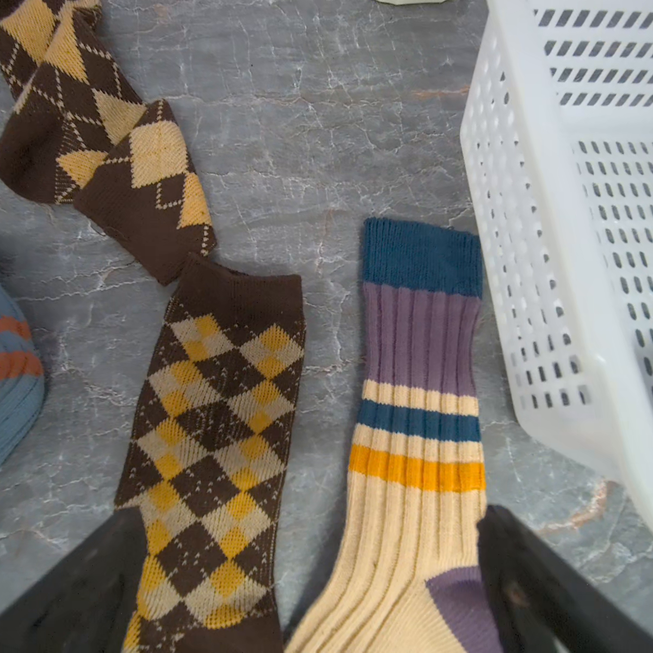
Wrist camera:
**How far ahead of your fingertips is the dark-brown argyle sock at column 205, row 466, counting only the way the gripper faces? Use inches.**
2.7 in

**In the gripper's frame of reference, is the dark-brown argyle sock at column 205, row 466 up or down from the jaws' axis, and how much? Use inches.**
2.0 in down

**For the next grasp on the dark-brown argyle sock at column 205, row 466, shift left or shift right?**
left

